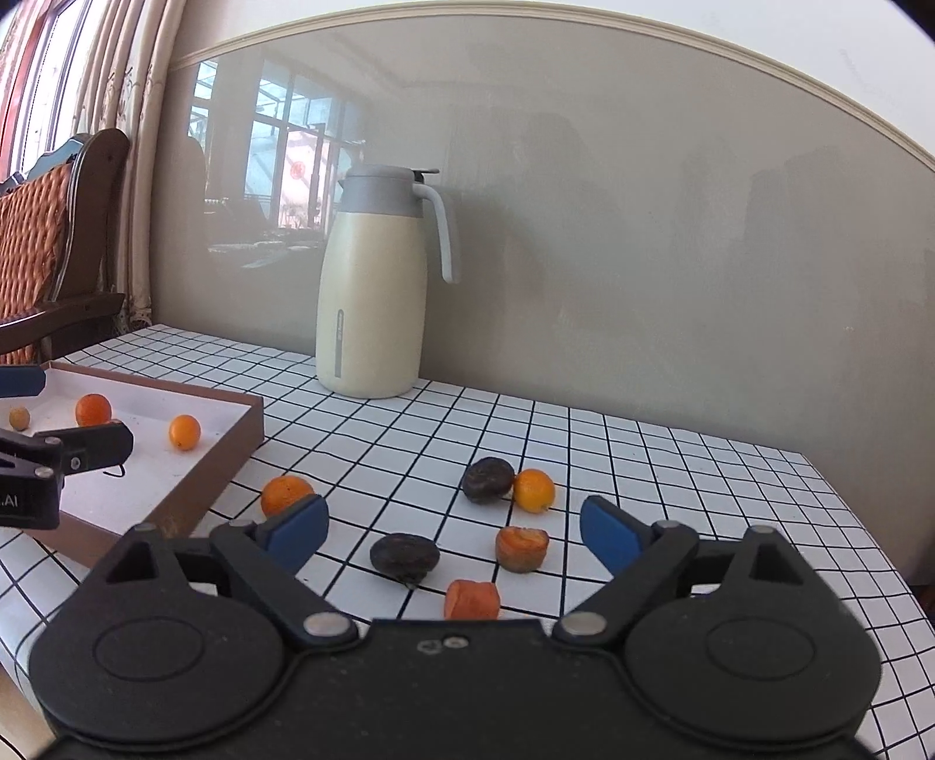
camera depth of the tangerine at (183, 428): 34 centimeters
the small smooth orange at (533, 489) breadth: 3 centimeters
